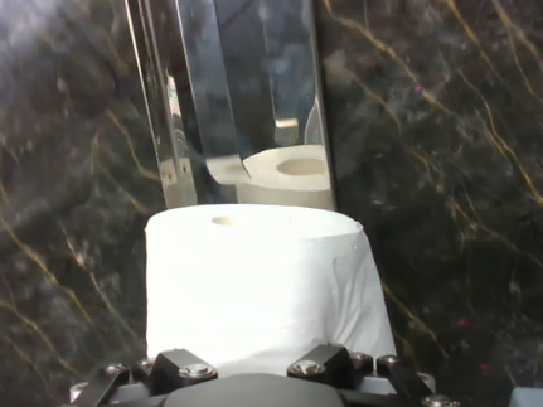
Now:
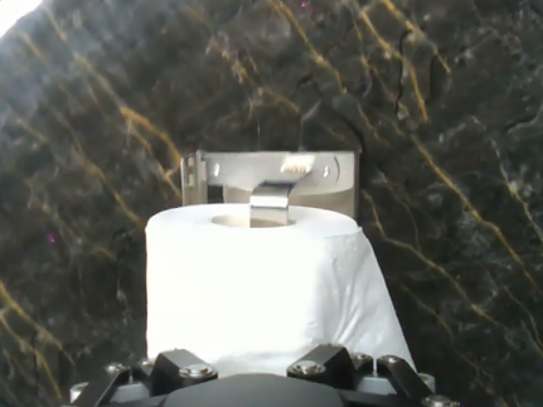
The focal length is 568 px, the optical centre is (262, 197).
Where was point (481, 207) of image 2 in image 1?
out of view
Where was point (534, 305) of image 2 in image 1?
[491, 92]
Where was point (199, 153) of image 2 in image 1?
out of view
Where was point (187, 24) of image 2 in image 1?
out of view
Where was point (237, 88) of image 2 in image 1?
out of view
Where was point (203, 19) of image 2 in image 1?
out of view
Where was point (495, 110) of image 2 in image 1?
out of view
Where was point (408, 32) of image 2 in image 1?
out of view
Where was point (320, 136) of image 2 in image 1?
out of view
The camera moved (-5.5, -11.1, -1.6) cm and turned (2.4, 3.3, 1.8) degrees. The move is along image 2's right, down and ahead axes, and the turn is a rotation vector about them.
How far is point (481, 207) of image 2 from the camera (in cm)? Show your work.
In image 1: out of view, so can't triangulate
Estimated depth ≈ 32.9 cm
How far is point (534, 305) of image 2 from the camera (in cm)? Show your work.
In image 1: (491, 92)
Lens distortion: small
With the camera's turn undone = (491, 92) rotated by (-2.4, -3.3, -1.8) degrees = (449, 112)
Parallax in y = 112 - 305 = -193 px
Pixels from centre = 112 - 197 = -85 px
Depth = (focal length × move down - pixels from centre × move ahead) / parallax = (568 × (-11.1) - (-85) × (-1.6)) / (-193) = (-6304.8 - 136) / (-193) = -6440.8 / (-193) = 33.4 cm
